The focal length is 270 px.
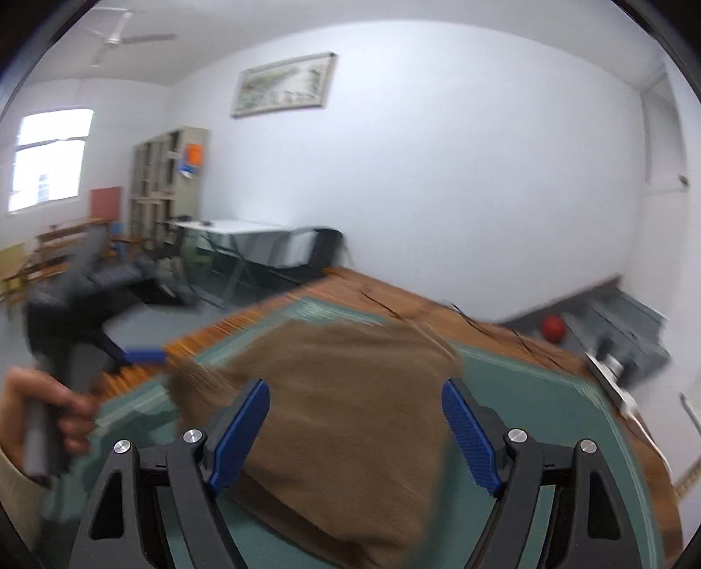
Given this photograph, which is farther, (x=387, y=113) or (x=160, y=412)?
(x=387, y=113)

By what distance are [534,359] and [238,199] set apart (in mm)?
2884

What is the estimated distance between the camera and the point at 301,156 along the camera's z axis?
83.40 inches

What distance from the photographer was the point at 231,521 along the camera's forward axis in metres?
0.151

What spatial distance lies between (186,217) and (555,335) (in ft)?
11.144

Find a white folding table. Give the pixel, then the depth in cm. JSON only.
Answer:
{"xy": [228, 228], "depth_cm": 192.0}

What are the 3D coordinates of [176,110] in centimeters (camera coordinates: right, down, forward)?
(-264.0, -292.5, 247.7)

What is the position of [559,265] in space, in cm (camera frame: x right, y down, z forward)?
(155.8, -33.3, 160.6)

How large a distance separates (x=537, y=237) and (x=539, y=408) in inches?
69.79

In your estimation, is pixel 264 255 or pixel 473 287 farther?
pixel 264 255

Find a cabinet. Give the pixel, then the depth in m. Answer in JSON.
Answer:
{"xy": [167, 184], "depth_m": 2.414}

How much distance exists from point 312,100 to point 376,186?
43.21 inches

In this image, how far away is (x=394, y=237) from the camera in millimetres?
2051

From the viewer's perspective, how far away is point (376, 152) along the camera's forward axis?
188.6 centimetres

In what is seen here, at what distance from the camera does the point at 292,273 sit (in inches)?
79.57

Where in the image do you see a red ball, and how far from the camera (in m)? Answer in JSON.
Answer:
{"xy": [554, 326], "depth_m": 1.597}

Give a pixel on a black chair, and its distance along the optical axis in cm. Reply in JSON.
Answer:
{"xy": [316, 258], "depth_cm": 219.6}

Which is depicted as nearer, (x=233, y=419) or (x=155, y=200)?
(x=233, y=419)

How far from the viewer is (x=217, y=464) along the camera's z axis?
6.1 centimetres

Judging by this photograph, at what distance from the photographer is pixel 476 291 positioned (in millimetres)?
1929

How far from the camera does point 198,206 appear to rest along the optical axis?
2745 mm
